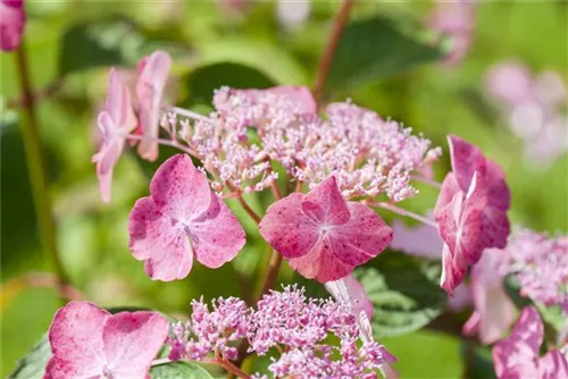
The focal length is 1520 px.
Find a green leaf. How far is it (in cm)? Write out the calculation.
Location: (375, 53)
Edges: (331, 66), (440, 50)
Apparent size = sqrt((440 - 331)^2 + (66 - 50)^2) = 110 px
True size: about 3.4 cm
Distance from the camera = focal length * true size / apparent size = 1520 * 3.4 / 110 = 47.0 cm
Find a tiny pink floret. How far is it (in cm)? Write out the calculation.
Location: (113, 132)
Edges: (102, 200), (116, 72)
Apparent size = sqrt((116 - 102)^2 + (200 - 72)^2) = 129 px
True size: about 3.0 cm
Distance from the camera = focal length * true size / apparent size = 1520 * 3.0 / 129 = 35.3 cm
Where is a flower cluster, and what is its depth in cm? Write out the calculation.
Location: (300, 143)
Edges: (161, 123), (434, 159)
Apparent size = sqrt((434 - 161)^2 + (159 - 123)^2) = 275 px
True size: about 6.1 cm
Distance from the camera = focal length * true size / apparent size = 1520 * 6.1 / 275 = 33.7 cm
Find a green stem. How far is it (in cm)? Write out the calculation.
Location: (38, 166)
Edges: (19, 45), (60, 284)
Apparent size = sqrt((60 - 19)^2 + (284 - 45)^2) = 242 px
True size: about 7.2 cm
Distance from the camera = focal length * true size / apparent size = 1520 * 7.2 / 242 = 45.2 cm
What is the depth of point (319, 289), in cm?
34.6
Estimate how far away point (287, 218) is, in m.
0.310
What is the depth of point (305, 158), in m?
0.327
